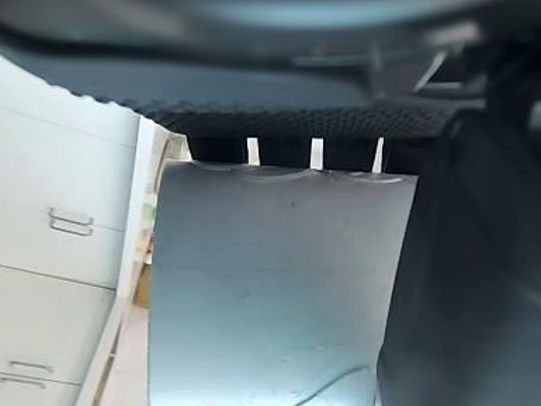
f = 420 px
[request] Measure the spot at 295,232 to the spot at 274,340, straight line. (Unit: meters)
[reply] 0.025 meters
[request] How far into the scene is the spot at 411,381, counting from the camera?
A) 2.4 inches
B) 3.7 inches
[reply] A) 2.4 inches
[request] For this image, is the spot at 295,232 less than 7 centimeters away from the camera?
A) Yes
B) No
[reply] B) No
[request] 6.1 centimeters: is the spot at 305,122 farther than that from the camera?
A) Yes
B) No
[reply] A) Yes
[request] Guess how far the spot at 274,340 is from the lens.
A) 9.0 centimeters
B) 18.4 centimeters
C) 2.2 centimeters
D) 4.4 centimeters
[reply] A) 9.0 centimeters
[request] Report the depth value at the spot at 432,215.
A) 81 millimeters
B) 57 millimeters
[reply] B) 57 millimeters
